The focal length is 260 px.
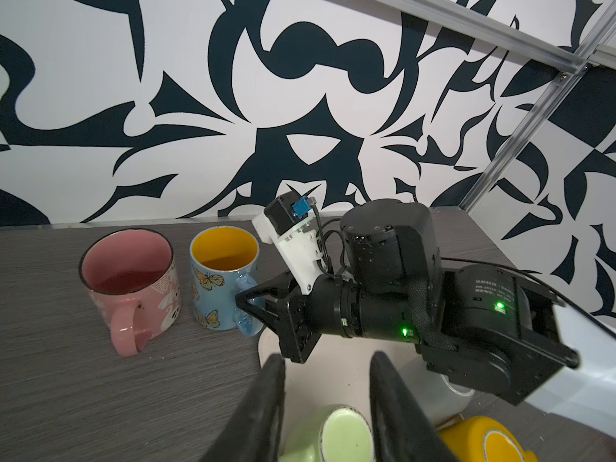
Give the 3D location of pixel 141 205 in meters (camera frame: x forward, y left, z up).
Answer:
(0.502, 0.307, 0.045)

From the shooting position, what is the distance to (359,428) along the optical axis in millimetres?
261

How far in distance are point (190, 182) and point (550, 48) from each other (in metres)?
0.767

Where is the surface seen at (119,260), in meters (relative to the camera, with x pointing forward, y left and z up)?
(0.338, 0.231, -0.034)

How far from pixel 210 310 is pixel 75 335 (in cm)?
16.8

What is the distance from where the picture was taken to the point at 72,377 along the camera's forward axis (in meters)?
0.328

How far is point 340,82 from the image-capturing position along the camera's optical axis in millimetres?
454

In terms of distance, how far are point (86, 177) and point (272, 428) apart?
520mm

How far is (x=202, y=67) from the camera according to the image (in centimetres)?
38.1

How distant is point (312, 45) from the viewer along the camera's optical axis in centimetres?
39.9

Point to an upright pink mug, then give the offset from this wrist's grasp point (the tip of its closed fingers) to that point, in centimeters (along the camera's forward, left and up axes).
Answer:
[129,272], offset (25.9, 23.5, -0.2)

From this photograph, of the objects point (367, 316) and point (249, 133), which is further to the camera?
point (249, 133)

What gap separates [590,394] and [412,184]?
59.4 cm

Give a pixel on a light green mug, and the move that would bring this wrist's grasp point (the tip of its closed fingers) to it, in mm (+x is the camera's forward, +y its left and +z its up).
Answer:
(341, 436), offset (157, -27, -136)

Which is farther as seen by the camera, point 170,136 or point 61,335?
point 170,136

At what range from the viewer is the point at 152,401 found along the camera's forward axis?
32.8 cm

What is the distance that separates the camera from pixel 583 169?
1.872 ft

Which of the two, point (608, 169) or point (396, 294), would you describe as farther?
point (608, 169)

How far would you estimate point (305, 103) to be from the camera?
1.519 ft
